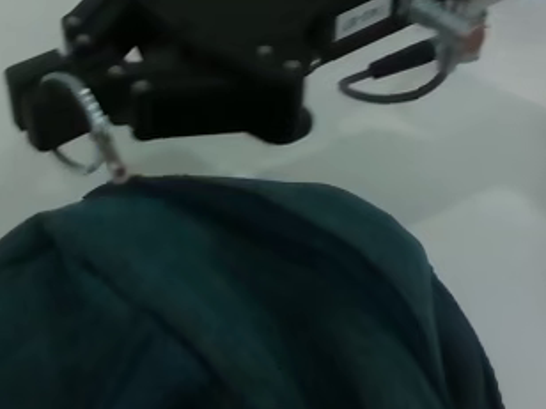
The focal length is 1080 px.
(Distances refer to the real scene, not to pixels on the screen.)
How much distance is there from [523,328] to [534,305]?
0.58 inches

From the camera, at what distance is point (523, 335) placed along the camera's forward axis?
0.460 m

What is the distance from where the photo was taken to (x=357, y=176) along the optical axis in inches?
20.15

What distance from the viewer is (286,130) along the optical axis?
0.328 m

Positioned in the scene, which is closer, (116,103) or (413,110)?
(116,103)

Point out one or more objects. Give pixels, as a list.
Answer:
- ring (80, 131)
- bag (181, 402)

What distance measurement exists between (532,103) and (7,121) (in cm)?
26.5

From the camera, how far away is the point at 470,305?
18.31 inches

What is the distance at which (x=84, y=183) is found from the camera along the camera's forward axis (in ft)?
1.567

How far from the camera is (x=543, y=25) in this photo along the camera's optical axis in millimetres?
620

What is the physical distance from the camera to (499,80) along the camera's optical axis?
0.579 meters

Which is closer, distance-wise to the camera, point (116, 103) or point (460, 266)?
point (116, 103)

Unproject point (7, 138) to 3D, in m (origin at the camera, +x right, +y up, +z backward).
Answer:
(-0.122, 0.030, -0.490)

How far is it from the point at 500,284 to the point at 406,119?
10.7 centimetres

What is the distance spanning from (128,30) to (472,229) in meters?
0.219

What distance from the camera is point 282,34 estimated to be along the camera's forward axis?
32.0cm

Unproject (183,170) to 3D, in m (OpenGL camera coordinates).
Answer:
(-0.041, 0.016, -0.500)
